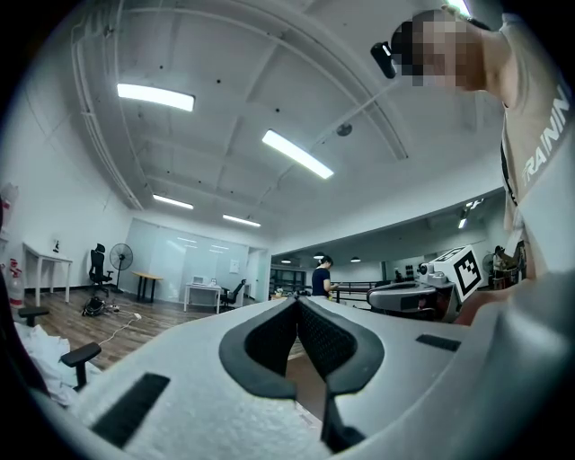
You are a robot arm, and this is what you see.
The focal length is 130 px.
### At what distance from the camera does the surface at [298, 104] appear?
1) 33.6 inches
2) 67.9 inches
2

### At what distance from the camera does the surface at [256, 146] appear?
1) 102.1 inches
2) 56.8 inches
1

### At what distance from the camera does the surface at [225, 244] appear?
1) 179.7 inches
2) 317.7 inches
1

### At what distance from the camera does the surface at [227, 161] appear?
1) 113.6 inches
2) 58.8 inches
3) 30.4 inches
1

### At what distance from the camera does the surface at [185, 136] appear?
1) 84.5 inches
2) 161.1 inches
1

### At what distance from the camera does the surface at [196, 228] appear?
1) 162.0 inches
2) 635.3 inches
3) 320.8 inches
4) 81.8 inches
1

